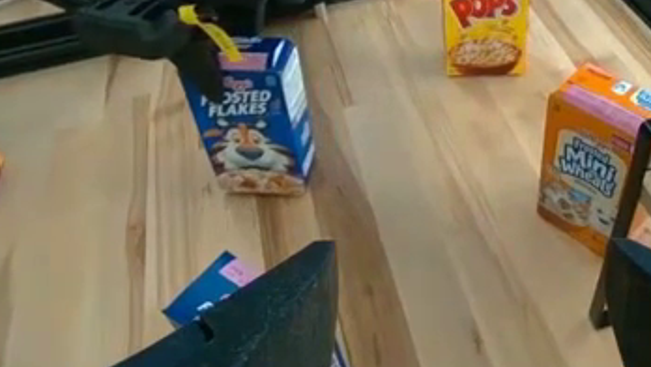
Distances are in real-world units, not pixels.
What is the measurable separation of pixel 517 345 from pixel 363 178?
0.186 metres

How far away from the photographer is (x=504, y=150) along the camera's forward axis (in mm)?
493

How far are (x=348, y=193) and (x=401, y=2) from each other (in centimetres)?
27.4

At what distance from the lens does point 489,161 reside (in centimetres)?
48.9

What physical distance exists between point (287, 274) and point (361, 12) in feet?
1.990

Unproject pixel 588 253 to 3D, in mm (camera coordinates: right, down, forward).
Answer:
(189, 51, 415)

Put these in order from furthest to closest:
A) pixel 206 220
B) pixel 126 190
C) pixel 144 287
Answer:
pixel 126 190, pixel 206 220, pixel 144 287

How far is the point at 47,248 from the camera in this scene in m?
0.518

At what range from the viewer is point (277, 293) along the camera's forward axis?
0.085m

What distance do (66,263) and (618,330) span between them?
47.8 centimetres

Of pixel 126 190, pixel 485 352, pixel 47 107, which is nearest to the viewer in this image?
pixel 485 352

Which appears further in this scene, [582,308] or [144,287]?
[144,287]

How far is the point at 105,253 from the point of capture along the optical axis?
50.2cm

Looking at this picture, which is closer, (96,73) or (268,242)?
(268,242)

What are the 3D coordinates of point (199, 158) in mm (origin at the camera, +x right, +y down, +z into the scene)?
(-107, -23, 555)

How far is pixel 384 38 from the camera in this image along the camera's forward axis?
24.61 inches

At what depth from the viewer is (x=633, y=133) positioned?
323 millimetres

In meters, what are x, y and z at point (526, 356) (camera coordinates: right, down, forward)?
(0.129, 0.111, 0.378)

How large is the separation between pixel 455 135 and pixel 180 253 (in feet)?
0.793

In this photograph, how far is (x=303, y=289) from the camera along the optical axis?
87mm

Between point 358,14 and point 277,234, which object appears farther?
point 358,14

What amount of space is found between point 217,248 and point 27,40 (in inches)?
15.19

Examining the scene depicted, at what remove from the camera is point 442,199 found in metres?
0.474
